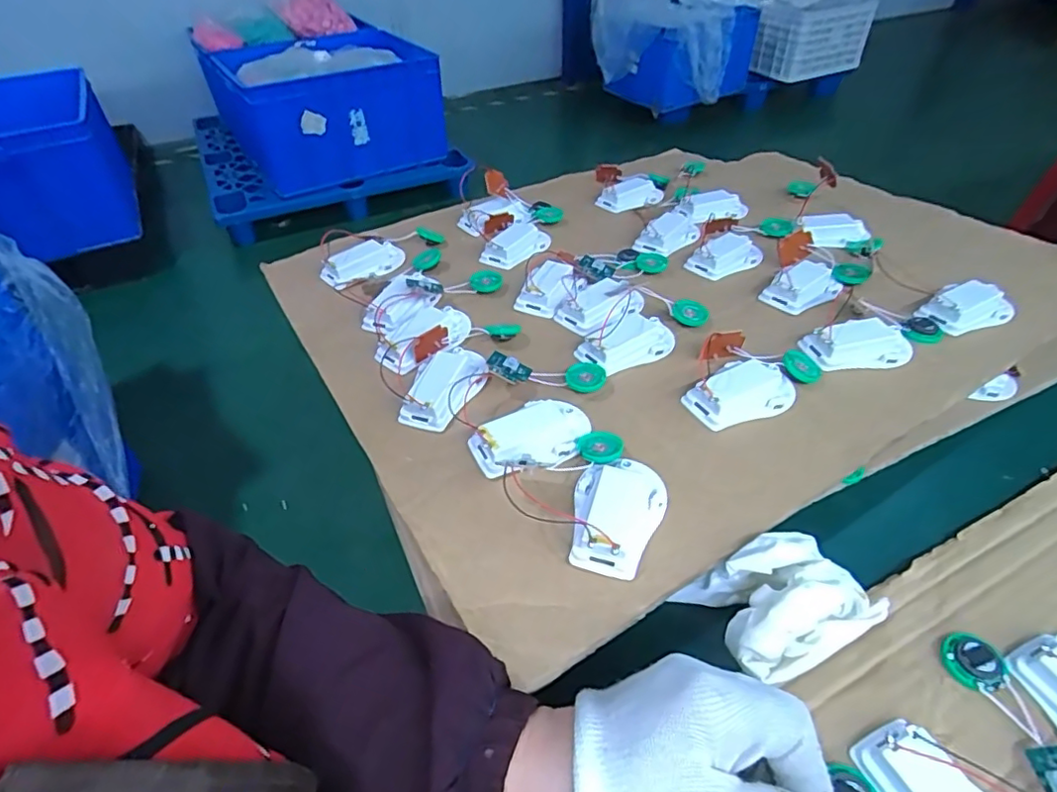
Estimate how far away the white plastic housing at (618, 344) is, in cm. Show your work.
Edges: (577, 360), (669, 329)
Real span: about 7.5 cm
Span in pixels = sqrt((669 - 577)^2 + (360 - 329)^2) = 97 px
Focal length: about 580 px
Depth = focal length * real span / span in pixels = 580 * 7.5 / 97 = 44.8 cm
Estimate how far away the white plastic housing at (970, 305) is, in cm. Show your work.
Edges: (914, 316), (1004, 292)
Real span: about 7.4 cm
Span in pixels = sqrt((1004 - 914)^2 + (316 - 292)^2) = 93 px
Depth = focal length * real span / span in pixels = 580 * 7.4 / 93 = 46.2 cm
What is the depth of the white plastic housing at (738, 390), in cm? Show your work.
Edges: (684, 407), (790, 379)
Real span: about 7.6 cm
Span in pixels = sqrt((790 - 684)^2 + (407 - 379)^2) = 110 px
Depth = focal length * real span / span in pixels = 580 * 7.6 / 110 = 40.1 cm
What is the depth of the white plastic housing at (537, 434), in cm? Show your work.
Edges: (478, 467), (585, 414)
Real span: about 7.9 cm
Span in pixels = sqrt((585 - 478)^2 + (467 - 414)^2) = 119 px
Depth = focal length * real span / span in pixels = 580 * 7.9 / 119 = 38.5 cm
